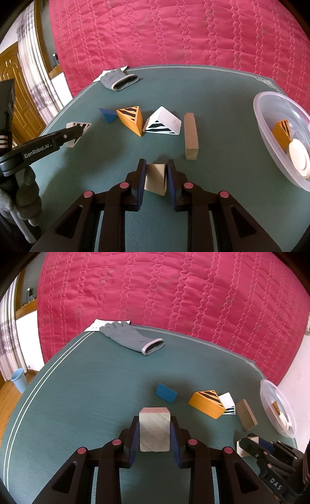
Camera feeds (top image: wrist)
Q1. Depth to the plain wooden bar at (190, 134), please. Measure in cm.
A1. About 13.3 centimetres.

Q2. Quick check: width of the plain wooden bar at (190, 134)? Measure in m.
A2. About 0.015 metres.

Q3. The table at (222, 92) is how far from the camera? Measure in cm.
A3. About 23.0 centimetres.

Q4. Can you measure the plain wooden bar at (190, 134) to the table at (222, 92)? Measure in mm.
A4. About 172 millimetres.

